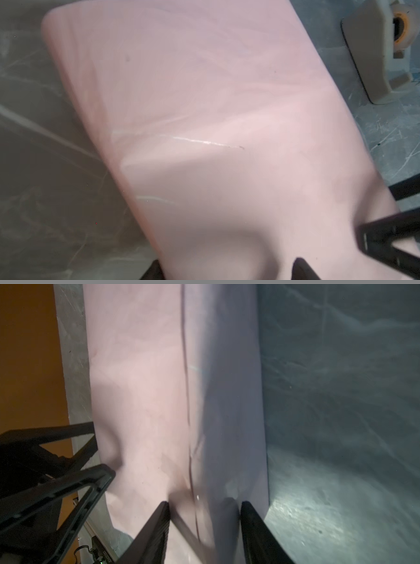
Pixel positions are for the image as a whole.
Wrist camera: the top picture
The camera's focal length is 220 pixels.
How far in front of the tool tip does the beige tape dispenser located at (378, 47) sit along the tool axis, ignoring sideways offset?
21.6 centimeters
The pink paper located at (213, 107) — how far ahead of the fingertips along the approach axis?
4.9 centimeters
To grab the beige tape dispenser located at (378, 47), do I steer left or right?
right
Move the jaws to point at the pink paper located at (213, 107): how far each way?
0.8 centimeters left, 5.4 centimeters up
